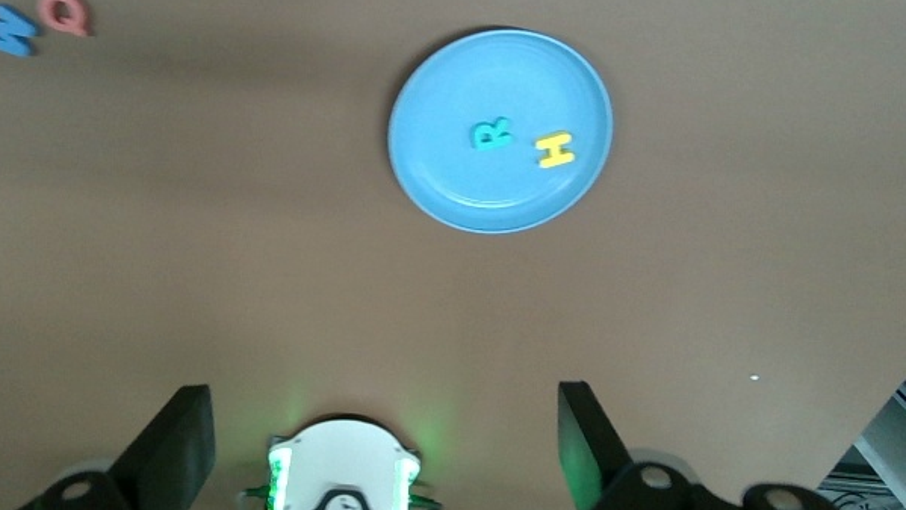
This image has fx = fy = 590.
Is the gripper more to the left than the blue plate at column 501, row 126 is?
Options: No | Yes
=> Yes
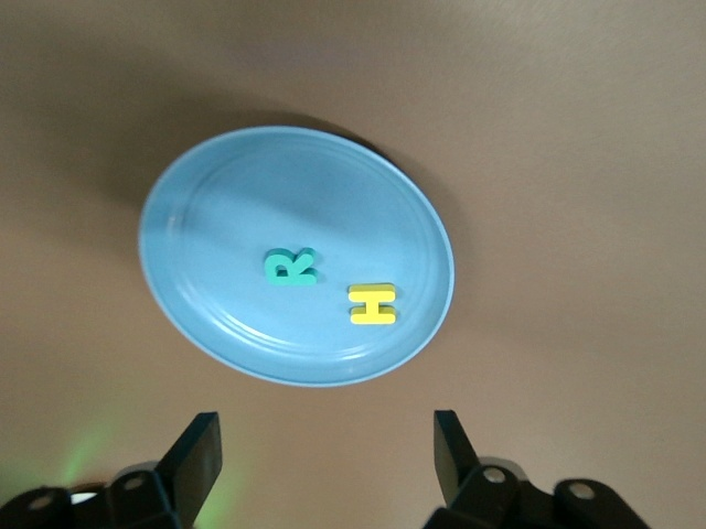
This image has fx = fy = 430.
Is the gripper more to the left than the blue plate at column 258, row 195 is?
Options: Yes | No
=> No
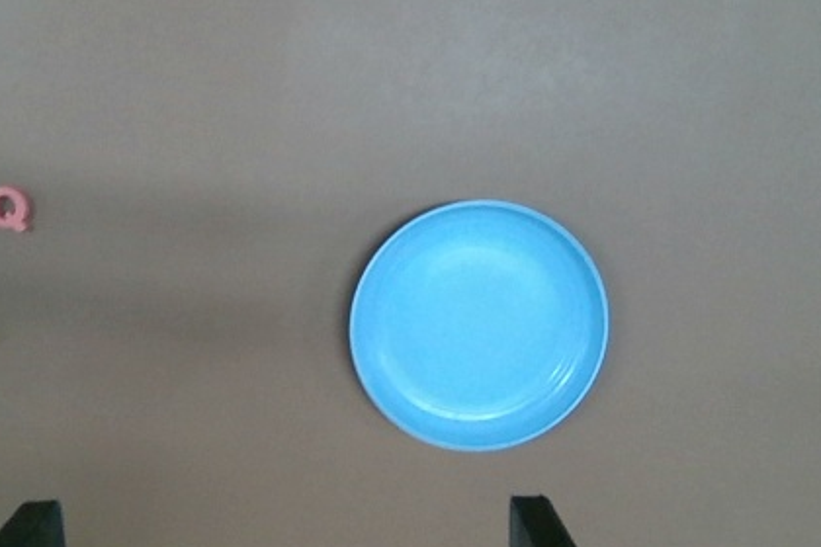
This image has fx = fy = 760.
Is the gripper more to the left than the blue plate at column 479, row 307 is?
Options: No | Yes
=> Yes
